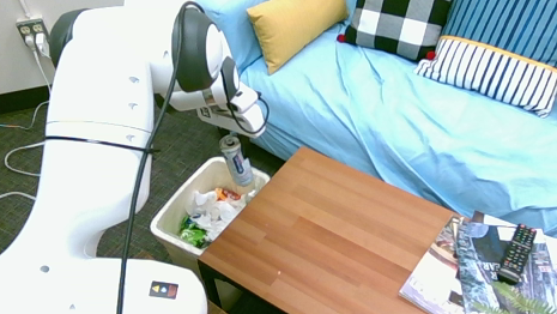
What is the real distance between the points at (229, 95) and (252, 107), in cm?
12.3
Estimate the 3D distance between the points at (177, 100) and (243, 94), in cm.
17.6
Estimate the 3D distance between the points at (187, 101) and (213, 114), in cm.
20.1
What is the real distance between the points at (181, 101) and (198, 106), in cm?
3.8
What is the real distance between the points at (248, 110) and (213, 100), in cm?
12.3
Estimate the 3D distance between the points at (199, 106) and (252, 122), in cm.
14.5
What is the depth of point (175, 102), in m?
0.983
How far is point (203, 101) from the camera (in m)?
0.994
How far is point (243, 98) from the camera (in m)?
1.090
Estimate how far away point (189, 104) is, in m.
0.996
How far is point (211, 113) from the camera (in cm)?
119.0
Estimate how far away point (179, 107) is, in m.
0.997
